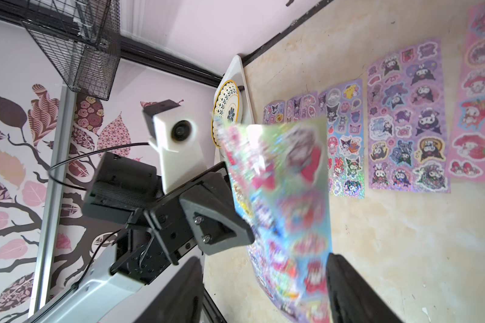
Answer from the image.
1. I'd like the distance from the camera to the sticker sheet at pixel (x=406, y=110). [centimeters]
25.3 centimetres
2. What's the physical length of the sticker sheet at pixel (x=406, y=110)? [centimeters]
17.1 centimetres
